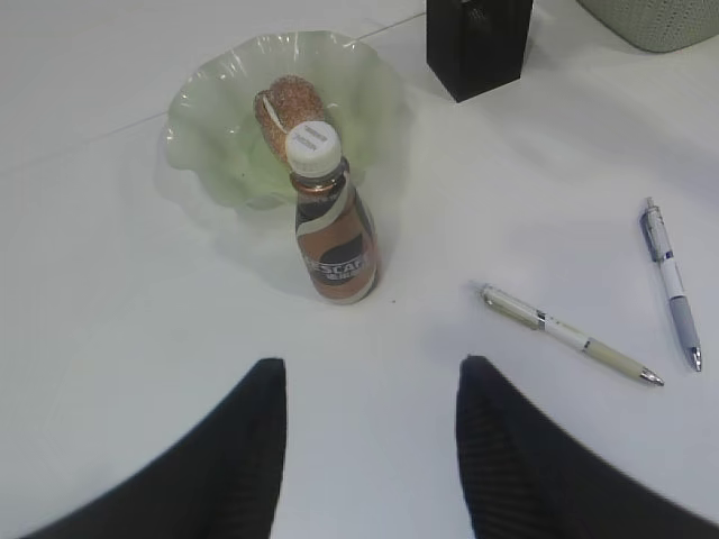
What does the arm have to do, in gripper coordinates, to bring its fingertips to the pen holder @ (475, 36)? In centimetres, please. right by 10 cm / up by 7 cm / forward by 42 cm
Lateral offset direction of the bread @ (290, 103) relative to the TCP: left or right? left
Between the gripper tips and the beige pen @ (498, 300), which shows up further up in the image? the beige pen @ (498, 300)
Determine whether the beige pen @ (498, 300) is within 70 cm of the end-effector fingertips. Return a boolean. true
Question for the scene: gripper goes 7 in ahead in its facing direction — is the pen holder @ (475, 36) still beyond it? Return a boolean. true
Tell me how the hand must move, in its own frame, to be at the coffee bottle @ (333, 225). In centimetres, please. left by 2 cm / down by 4 cm / forward by 24 cm
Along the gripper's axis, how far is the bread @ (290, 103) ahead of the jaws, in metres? ~0.39 m
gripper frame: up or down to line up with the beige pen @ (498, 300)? down
